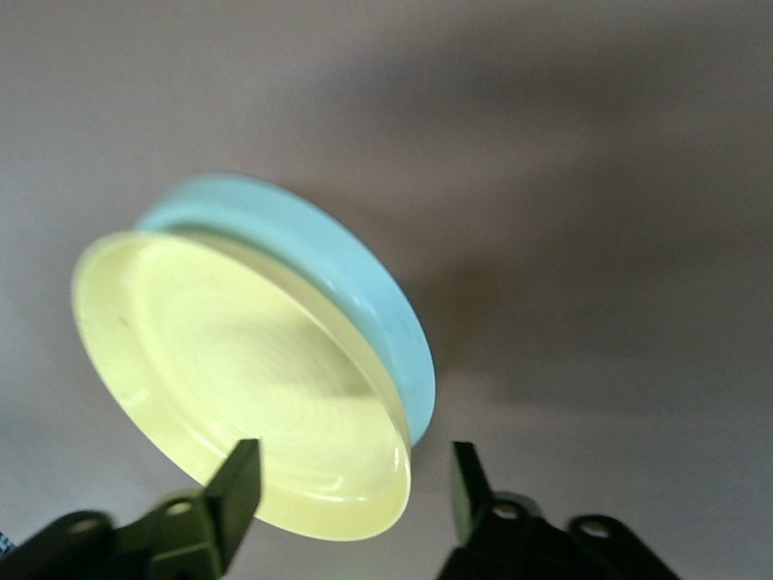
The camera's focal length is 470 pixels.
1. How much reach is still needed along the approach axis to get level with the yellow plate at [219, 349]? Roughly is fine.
8 cm
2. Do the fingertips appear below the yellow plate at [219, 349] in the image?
yes
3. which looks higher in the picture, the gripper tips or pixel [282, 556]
the gripper tips
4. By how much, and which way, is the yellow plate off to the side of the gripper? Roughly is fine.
8 cm left
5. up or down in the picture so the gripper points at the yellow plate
up
